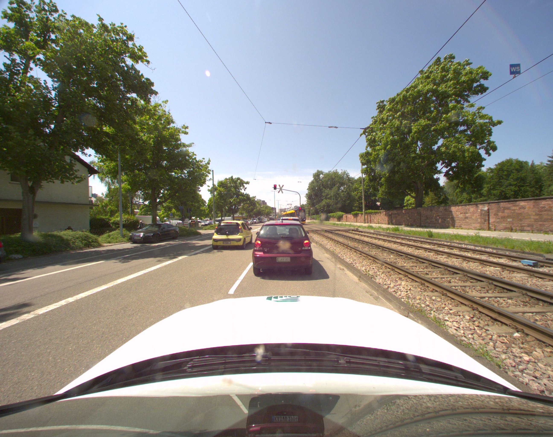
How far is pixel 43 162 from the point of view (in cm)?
1011

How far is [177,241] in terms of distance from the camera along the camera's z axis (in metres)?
16.8

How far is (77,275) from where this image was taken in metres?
6.02

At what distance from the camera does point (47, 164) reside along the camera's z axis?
10345 millimetres

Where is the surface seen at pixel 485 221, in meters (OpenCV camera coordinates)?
(14.77, 0.31, 14.92)

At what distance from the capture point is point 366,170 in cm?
2719

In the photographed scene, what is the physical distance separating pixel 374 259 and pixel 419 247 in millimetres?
3913

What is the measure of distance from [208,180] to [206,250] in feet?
57.7

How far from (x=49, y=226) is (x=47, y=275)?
16538mm

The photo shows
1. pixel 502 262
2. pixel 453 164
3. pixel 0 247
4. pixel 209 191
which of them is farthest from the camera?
pixel 209 191

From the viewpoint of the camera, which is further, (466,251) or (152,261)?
(466,251)

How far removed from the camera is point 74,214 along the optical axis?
62.5ft

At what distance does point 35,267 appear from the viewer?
7.94 meters

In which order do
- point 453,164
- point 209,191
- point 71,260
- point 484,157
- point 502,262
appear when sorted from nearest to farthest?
point 502,262, point 71,260, point 484,157, point 453,164, point 209,191

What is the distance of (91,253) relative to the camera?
11132 mm

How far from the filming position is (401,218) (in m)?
25.9

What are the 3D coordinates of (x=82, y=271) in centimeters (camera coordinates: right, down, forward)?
(-628, 170, 657)

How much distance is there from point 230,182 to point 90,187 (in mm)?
30095

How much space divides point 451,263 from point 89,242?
18424mm

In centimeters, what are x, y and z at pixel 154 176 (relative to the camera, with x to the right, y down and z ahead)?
(-1126, -359, 1846)

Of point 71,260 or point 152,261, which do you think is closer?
point 152,261

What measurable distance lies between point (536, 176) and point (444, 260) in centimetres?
7491

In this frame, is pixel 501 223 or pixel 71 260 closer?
pixel 71 260
